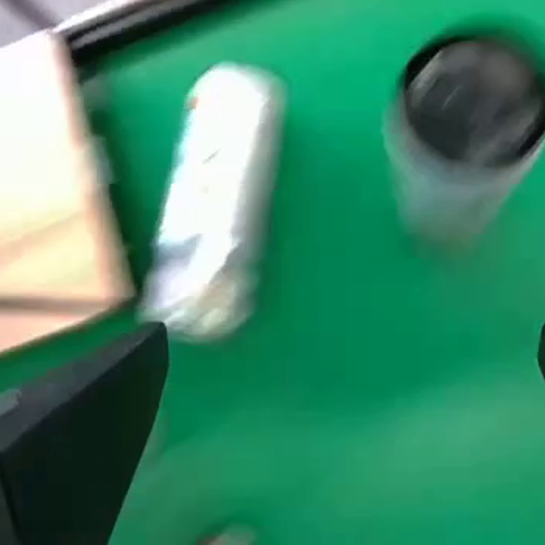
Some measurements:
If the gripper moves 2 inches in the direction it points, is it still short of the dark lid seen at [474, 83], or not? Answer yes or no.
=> yes
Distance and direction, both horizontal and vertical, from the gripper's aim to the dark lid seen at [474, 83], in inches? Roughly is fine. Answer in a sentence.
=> Slide 2 inches right and 2 inches up.
